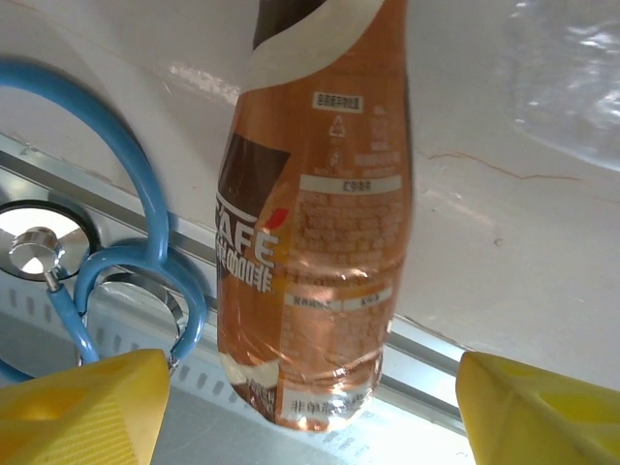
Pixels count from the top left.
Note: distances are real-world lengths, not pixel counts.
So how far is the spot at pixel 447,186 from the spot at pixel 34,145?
0.166 m
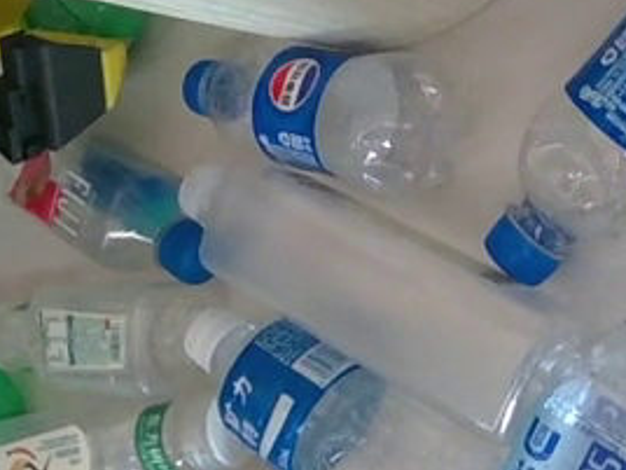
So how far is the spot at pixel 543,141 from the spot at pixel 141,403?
0.254 m
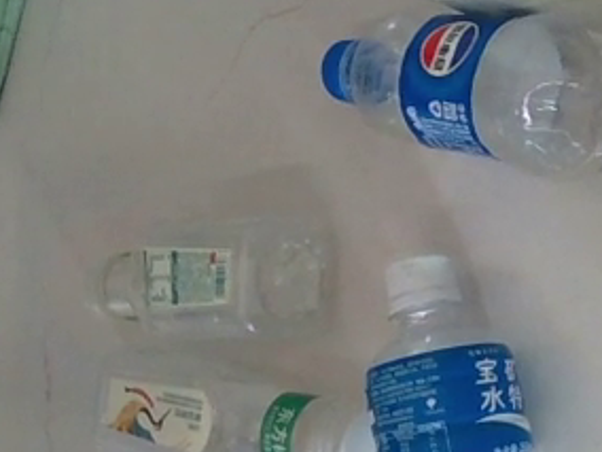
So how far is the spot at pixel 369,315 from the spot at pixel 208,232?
0.087 m
